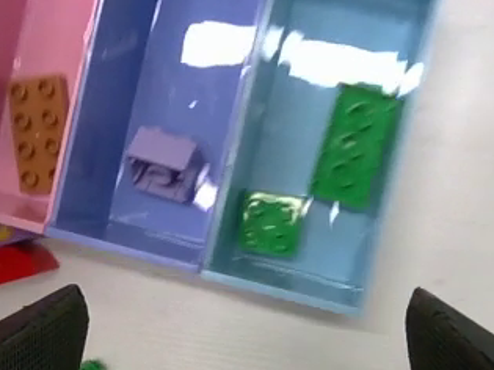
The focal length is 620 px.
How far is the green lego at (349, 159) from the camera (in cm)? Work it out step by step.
Real size ≈ 6.3 cm
Edge pixels: (336, 201), (373, 90)
Apparent size = √((373 - 336)² + (201 - 90)²) = 117 px
Depth = focal length · real size / apparent size = 620 · 6.3 / 117 = 33.4 cm
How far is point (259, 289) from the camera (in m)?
0.275
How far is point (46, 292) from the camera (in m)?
0.361
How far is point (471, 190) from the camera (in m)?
0.339
